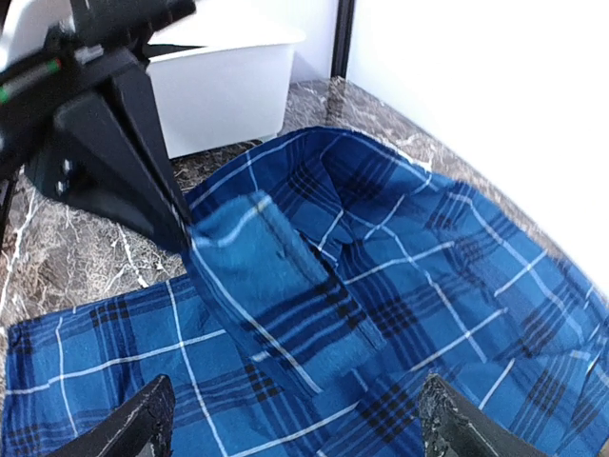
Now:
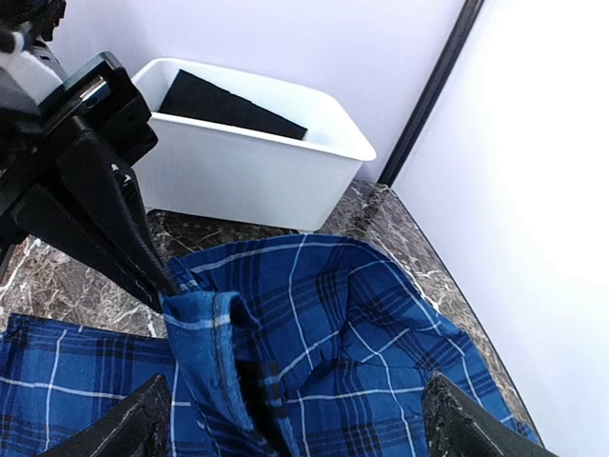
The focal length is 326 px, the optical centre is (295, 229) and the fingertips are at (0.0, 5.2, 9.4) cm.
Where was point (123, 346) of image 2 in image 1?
[115, 306]
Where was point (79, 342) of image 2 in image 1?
[75, 322]
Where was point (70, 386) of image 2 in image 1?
[79, 368]
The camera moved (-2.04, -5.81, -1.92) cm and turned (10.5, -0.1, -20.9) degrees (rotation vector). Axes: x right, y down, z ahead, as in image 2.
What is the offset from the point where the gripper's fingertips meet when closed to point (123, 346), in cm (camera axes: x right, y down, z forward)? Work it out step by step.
Match in image 1: (115, 306)
Lens distortion: too large to triangulate
Depth ≈ 26.4 cm
Right of the camera ≈ -16.2 cm
Down from the camera ≈ 11.0 cm
Offset = (right, down, depth) − fingertips = (-16.2, 11.0, 26.4) − (0.0, 5.2, 9.4) = (-16.2, 5.8, 17.0) cm
If I closed now, would that point be between the fingertips? no
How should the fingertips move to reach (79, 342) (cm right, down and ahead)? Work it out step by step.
Match in image 1: (75, 322)
Lens distortion: too large to triangulate
Depth ≈ 25.2 cm
Right of the camera ≈ -20.7 cm
Down from the camera ≈ 10.8 cm
Offset = (right, down, depth) − fingertips = (-20.7, 10.8, 25.2) − (0.0, 5.2, 9.4) = (-20.7, 5.6, 15.8) cm
If I closed now, would that point be between the fingertips? no
